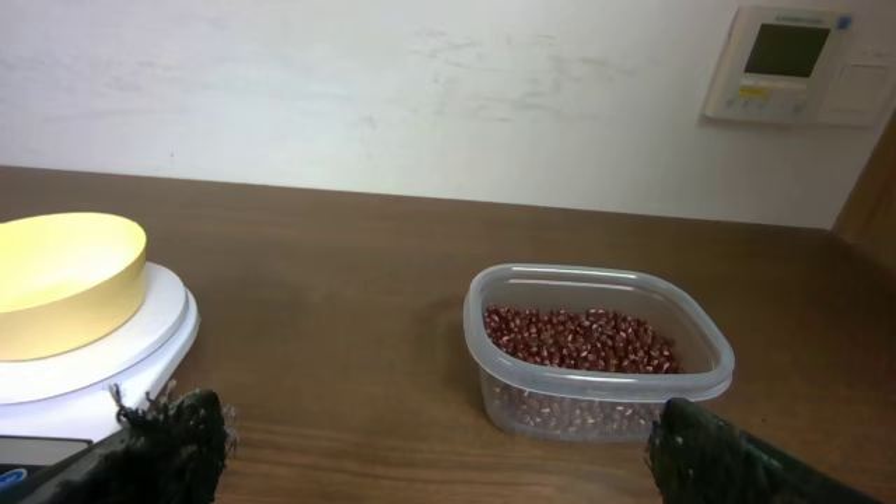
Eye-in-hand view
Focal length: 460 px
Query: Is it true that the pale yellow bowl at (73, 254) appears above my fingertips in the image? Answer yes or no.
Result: yes
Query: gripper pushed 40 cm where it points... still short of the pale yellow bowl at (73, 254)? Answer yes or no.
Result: no
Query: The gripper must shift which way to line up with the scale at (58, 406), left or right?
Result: left
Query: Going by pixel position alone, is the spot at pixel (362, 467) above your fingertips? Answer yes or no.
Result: no
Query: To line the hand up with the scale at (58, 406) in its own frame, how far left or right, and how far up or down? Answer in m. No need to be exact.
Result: left 0.22 m / down 0.12 m
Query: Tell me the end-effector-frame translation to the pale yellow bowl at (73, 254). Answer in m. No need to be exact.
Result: left 0.28 m / down 0.07 m / forward 0.23 m
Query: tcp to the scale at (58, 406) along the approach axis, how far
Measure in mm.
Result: 127 mm
